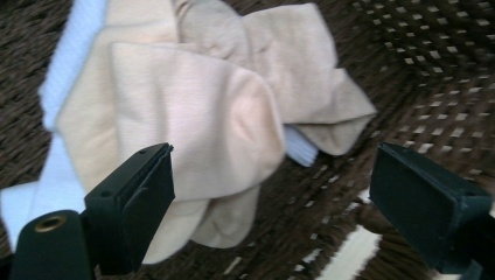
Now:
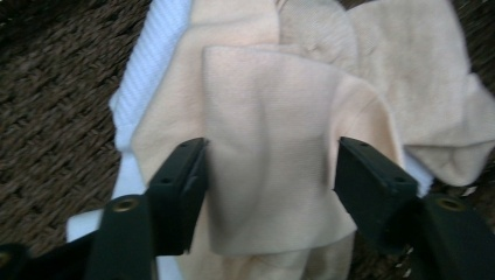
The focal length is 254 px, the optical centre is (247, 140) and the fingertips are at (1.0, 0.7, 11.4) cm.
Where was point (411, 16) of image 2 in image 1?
[291, 23]
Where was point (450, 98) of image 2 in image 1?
[320, 86]
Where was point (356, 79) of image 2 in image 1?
[246, 71]
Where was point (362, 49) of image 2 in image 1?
[253, 47]
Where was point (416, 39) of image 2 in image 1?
[296, 40]
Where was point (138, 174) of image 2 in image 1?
[65, 149]
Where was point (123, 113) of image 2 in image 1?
[49, 98]
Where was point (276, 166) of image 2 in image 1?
[174, 136]
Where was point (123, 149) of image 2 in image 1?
[51, 129]
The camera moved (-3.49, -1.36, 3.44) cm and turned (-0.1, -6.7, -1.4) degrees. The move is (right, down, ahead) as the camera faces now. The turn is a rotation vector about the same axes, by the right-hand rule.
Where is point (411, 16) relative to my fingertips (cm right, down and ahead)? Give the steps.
In image 1: (291, 23)
Lens distortion: small
Without the rotation = (291, 23) rotated by (0.1, 6.7, 1.4) degrees = (325, 21)
Shift in x = 325 - 411 = -86 px
Pixels from centre = 325 - 247 = 78 px
Depth = (focal length · move right - pixels from centre · move ahead) / shift = (254 · (-3.49) - 78 · 3.44) / (-86) = (-886.46 - 268.32) / (-86) = -1154.78 / (-86) = 13.4 cm
Right of the camera = (x - centre x) · depth / focal length = (411 - 247) · 13.4 / 254 = 8.7 cm
Down from the camera = (y - centre y) · depth / focal length = (16 - 140) · 13.4 / 254 = -6.5 cm
From the fingertips = (right, down, depth) - fingertips = (8.7, -6.5, 13.4) - (1.0, 0.7, 11.4) = (7.7, -7.2, 2.0) cm
Would closing now pinch that exact spot? no
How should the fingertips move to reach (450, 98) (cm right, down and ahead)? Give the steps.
In image 1: (320, 86)
Lens distortion: small
Without the rotation = (320, 86) rotated by (0.1, 6.7, 1.4) degrees = (355, 85)
Shift in x = 355 - 450 = -95 px
Pixels from centre = 355 - 247 = 108 px
Depth = (focal length · move right - pixels from centre · move ahead) / shift = (254 · (-3.49) - 108 · 3.44) / (-95) = (-886.46 - 371.52) / (-95) = -1257.98 / (-95) = 13.2 cm
Right of the camera = (x - centre x) · depth / focal length = (450 - 247) · 13.2 / 254 = 10.5 cm
Down from the camera = (y - centre y) · depth / focal length = (98 - 140) · 13.2 / 254 = -2.2 cm
From the fingertips = (right, down, depth) - fingertips = (10.5, -2.2, 13.2) - (1.0, 0.7, 11.4) = (9.5, -2.9, 1.8) cm
Would closing now pinch that exact spot? no
